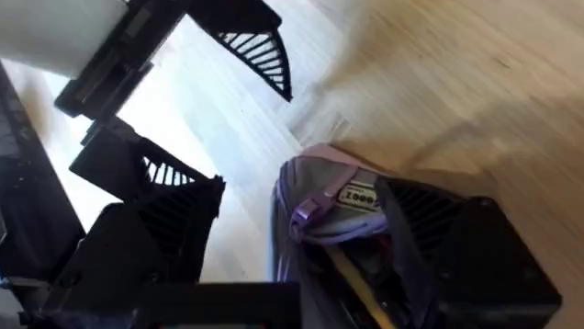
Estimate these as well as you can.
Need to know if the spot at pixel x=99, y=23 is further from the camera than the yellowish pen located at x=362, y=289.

no

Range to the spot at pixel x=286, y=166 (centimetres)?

25.6 centimetres

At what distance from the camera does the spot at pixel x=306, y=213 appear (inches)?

9.1 inches

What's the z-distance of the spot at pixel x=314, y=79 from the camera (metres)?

0.286 metres

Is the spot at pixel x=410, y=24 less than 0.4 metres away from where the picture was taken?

yes

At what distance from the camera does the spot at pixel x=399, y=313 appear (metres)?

0.227 metres

